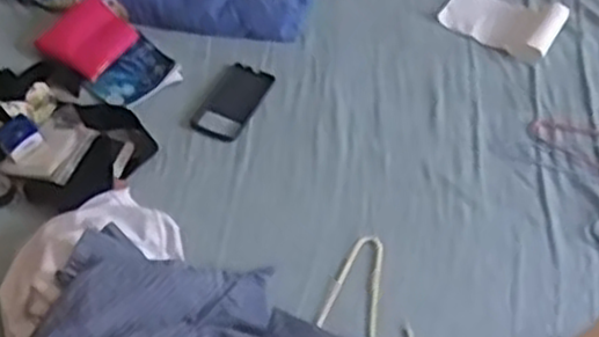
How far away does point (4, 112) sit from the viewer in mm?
1291

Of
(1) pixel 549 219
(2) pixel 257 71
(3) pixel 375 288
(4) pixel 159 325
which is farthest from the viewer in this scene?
(2) pixel 257 71

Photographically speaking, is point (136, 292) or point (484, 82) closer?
point (136, 292)

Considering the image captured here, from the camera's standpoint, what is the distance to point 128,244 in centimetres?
107.3

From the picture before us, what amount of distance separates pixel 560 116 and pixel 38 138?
817mm

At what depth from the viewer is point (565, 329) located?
1165 mm

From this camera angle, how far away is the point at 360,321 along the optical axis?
1144 mm

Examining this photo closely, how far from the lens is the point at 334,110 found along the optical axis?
4.596 feet

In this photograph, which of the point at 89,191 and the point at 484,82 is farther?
the point at 484,82

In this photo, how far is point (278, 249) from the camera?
1.26 m

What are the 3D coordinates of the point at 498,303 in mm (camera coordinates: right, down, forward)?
(264, 181, 1180)

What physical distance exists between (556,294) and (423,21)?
1.907ft

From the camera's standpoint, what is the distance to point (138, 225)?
3.743ft

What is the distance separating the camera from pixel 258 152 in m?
1.33

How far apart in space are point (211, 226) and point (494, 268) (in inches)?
15.79

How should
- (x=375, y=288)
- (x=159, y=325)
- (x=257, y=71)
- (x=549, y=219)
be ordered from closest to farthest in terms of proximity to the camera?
1. (x=159, y=325)
2. (x=375, y=288)
3. (x=549, y=219)
4. (x=257, y=71)

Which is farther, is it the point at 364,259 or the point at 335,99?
the point at 335,99

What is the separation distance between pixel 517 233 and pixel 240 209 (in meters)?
0.40

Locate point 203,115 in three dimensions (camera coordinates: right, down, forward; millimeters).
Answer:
(-150, -83, 1350)

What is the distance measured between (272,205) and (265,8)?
0.40 metres

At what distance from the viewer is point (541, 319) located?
1.17 meters

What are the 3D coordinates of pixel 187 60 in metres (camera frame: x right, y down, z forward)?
(-0.186, -0.179, 1.434)

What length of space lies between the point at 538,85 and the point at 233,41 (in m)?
0.51
